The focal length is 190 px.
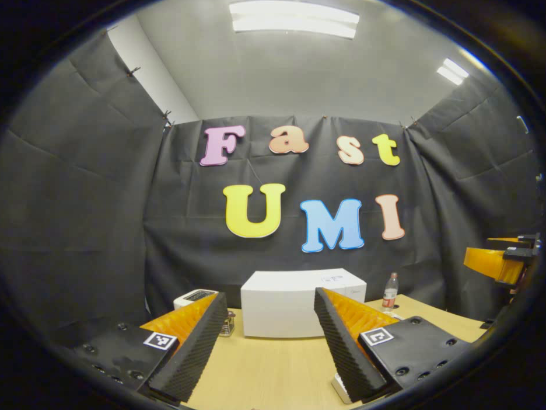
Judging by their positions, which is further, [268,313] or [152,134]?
[152,134]

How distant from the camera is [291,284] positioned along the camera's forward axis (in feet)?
2.059

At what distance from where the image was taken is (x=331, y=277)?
68.4cm

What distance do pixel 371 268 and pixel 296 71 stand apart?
2.571 metres

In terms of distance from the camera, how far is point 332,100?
7.132 ft

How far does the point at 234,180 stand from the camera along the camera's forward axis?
1077mm

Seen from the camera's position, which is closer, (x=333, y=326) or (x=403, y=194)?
(x=333, y=326)

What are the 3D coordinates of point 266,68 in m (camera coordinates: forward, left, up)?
(1.785, 0.058, 1.999)

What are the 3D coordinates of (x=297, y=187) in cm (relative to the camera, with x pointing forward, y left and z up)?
(106.8, -14.0, 11.7)

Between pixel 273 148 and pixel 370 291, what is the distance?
3.831 ft

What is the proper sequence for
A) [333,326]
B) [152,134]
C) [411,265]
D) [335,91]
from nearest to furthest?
[333,326] → [411,265] → [152,134] → [335,91]

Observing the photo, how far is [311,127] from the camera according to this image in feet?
3.842

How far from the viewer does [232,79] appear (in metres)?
1.950

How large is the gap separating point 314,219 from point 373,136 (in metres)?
0.875

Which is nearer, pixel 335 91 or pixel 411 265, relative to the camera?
pixel 411 265

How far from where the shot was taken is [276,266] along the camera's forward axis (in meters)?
0.952

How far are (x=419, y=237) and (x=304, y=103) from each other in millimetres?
2399

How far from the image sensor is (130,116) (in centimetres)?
77.1

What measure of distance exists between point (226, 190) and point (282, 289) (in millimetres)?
708

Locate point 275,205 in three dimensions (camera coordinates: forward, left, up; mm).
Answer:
(1024, -11, -5)

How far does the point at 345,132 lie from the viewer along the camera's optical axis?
118.2 centimetres

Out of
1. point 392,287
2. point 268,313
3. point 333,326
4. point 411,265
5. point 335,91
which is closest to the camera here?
point 333,326

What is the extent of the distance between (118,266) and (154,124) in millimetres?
1079
